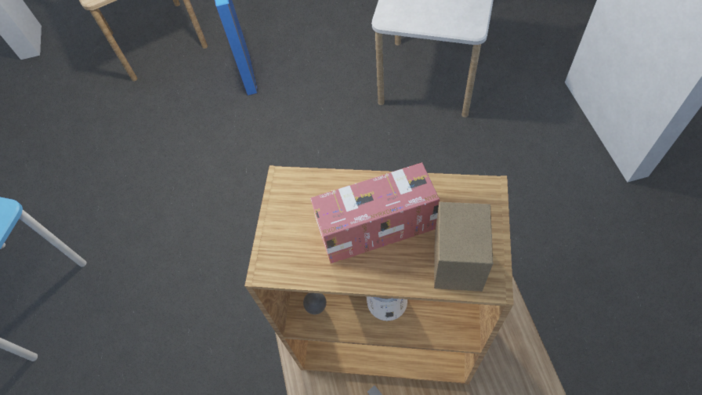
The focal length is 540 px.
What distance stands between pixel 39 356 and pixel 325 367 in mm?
1355

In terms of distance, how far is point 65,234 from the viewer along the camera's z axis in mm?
2247

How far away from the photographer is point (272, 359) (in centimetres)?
192.9

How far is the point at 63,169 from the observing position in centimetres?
241.6

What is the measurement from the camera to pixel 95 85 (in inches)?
104.83

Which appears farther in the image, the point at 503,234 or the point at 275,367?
the point at 275,367

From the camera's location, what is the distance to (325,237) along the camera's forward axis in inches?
27.78

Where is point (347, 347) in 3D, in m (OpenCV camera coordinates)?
(-0.008, 0.340, 1.230)

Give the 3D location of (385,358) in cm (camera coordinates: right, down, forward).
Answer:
(7.6, 35.9, 121.2)

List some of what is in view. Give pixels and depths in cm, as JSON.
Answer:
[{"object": "box", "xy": [463, 246], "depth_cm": 67.2}, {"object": "ball", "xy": [314, 302], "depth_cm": 97.6}]

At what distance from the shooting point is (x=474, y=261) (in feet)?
2.170

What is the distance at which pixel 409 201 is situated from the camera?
2.358 ft

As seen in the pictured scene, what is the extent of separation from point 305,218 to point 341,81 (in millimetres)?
1837

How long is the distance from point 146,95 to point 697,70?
2252 mm

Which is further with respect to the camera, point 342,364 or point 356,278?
point 342,364

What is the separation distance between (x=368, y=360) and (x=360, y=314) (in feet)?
0.846

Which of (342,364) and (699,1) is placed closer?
(342,364)

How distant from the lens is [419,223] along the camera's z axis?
76.0 cm
